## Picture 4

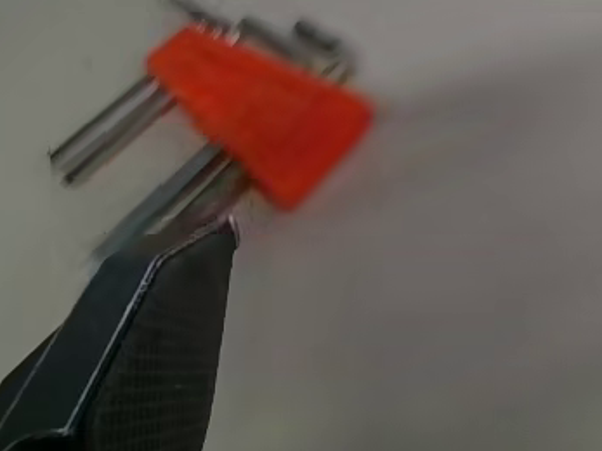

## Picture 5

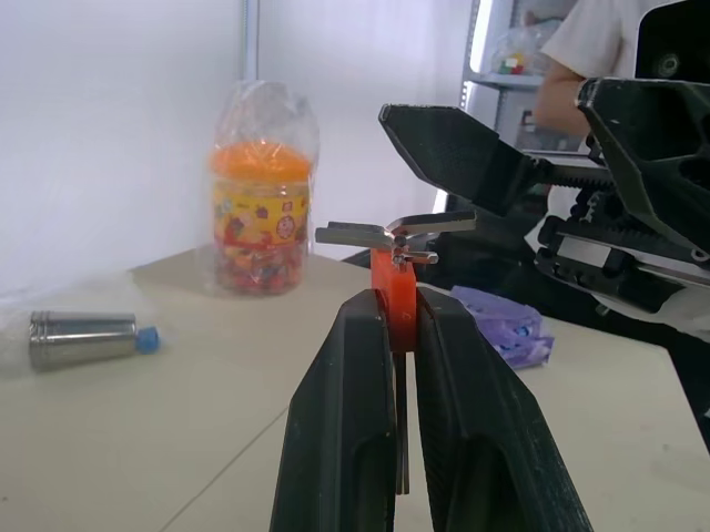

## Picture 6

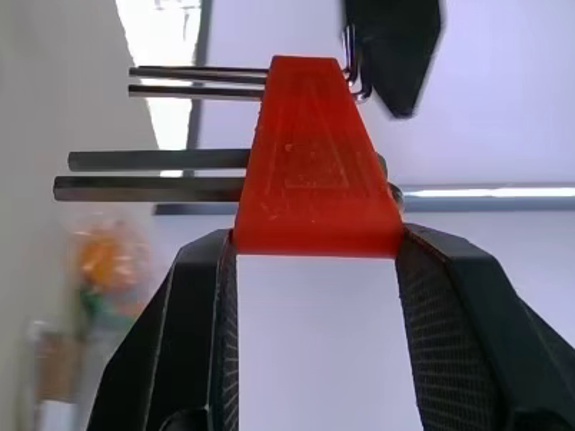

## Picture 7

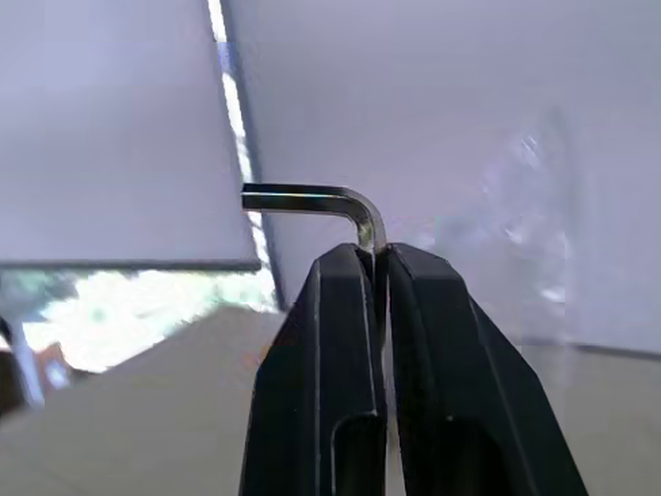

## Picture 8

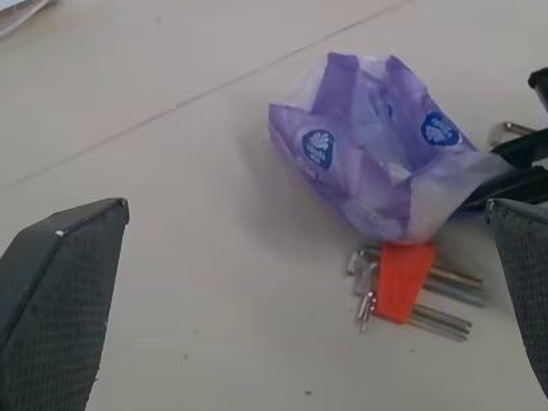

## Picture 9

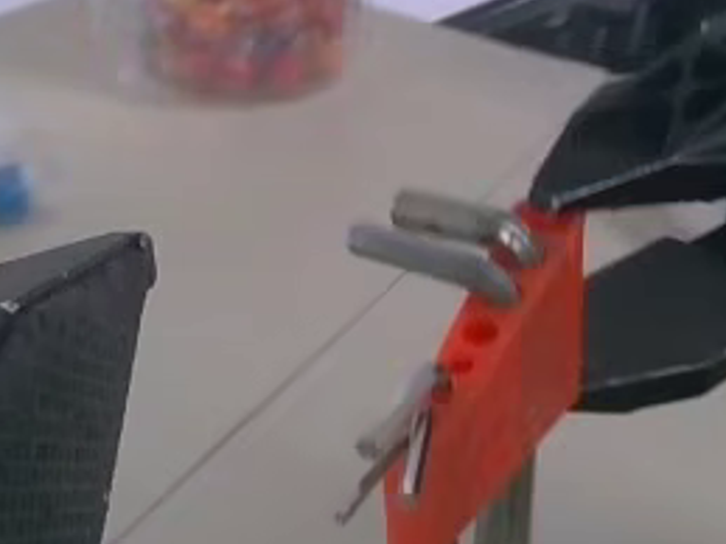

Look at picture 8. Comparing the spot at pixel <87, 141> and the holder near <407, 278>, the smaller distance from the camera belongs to the holder near <407, 278>.
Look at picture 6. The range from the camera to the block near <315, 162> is 11.7 cm.
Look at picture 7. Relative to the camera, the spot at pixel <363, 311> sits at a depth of 7.4 cm.
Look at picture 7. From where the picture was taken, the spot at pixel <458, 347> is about 6.9 cm away.
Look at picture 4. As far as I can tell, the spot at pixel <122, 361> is 6.7 cm from the camera.
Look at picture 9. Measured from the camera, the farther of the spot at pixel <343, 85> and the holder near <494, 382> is the spot at pixel <343, 85>.
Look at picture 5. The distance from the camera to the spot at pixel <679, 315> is 16.8 cm.
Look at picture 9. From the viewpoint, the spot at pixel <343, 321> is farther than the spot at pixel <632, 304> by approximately 32.1 cm.
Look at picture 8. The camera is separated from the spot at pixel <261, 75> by 38.5 cm.
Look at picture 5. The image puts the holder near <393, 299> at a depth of 8.8 cm.
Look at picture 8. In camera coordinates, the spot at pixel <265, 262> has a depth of 27.3 cm.
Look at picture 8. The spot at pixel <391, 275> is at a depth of 26.4 cm.
